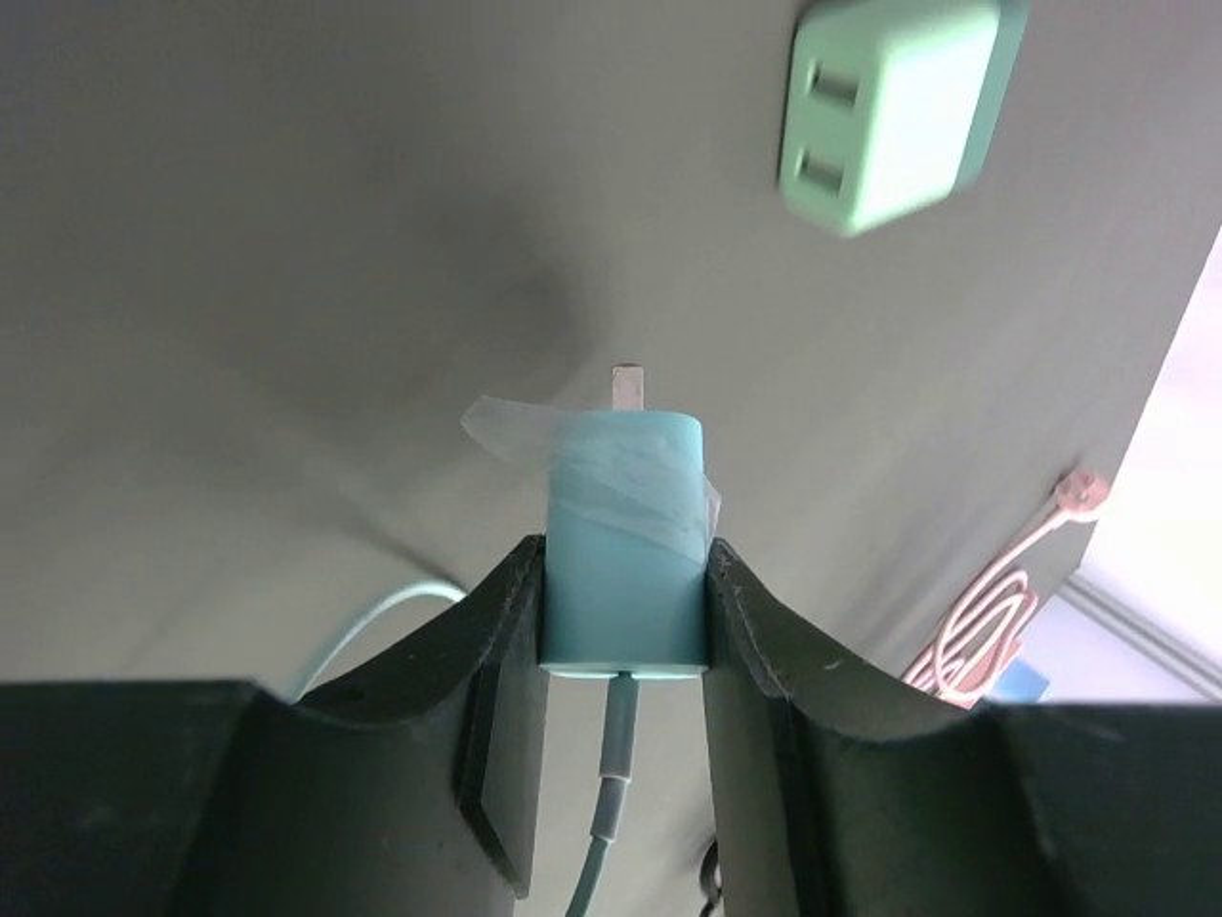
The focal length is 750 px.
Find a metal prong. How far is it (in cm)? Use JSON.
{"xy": [625, 377], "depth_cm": 14.4}
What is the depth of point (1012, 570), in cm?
65.1
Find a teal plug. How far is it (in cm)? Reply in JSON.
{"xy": [898, 81], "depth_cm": 14.1}
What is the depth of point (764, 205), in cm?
17.5
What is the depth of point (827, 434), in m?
0.265
